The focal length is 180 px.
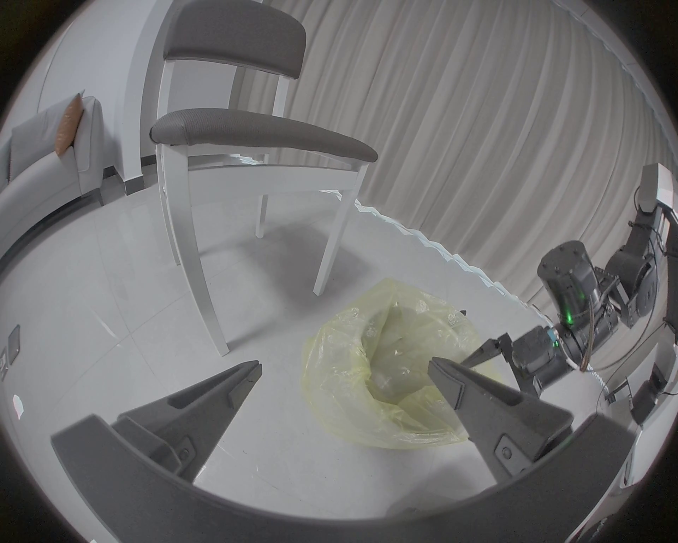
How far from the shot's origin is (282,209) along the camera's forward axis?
0.98 m

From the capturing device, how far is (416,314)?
1.071 feet

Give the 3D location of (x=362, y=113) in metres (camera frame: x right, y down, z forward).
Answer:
(0.165, -1.175, 1.081)

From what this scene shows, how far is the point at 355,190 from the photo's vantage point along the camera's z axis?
0.39 m

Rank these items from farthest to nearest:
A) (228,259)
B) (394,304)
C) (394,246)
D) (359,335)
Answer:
(394,246), (228,259), (394,304), (359,335)

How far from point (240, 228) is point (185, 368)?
1.979 feet

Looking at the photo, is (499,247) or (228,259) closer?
(228,259)

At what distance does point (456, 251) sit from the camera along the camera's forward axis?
122.5 centimetres

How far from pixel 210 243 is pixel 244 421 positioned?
2.022 feet

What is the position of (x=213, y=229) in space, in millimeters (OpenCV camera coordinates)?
(-543, -180, 674)

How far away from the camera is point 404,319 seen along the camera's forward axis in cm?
34.0

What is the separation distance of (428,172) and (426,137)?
0.779 feet

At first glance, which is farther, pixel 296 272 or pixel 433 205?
pixel 433 205

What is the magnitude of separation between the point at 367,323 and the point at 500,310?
1.22 meters

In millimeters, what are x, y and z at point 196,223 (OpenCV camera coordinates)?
(-643, -218, 674)

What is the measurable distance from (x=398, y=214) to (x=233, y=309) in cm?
125.2

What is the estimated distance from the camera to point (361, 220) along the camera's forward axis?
120.1 cm

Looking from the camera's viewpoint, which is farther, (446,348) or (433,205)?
(433,205)

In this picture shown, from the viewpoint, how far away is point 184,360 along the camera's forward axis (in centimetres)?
31.3

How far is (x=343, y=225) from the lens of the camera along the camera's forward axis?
0.45m

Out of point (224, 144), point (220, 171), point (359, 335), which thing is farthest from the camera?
point (359, 335)

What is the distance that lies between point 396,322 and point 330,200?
1.19 m

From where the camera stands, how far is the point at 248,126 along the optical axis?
0.454 ft
